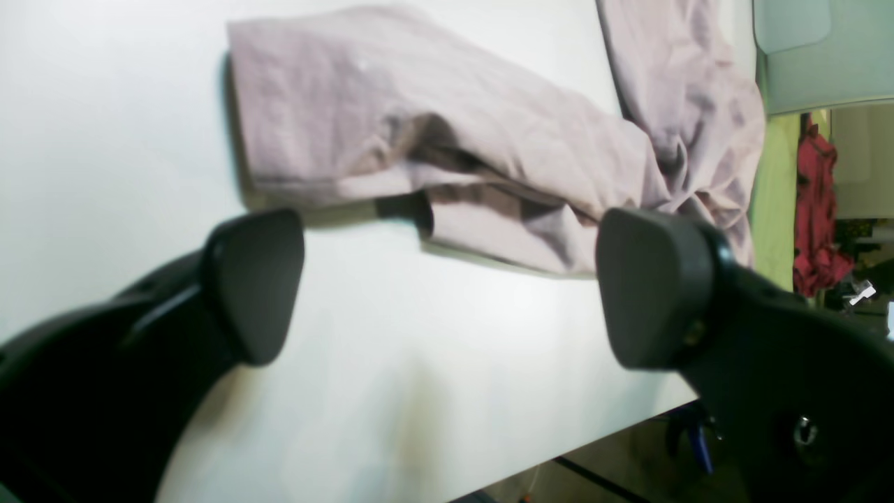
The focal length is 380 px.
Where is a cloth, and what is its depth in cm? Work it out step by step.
Position in the image: (824, 264)
Edge pixels: (822, 288), (828, 142)
Size in the image = sqrt((828 - 822)**2 + (288 - 142)**2) = 146 px
Real size ~ 36.6 cm
Depth = focal length * real size / size in the image = 380 * 36.6 / 146 = 95.3 cm
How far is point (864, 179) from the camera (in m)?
1.106
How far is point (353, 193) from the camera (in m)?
0.161
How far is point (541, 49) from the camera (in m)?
0.269
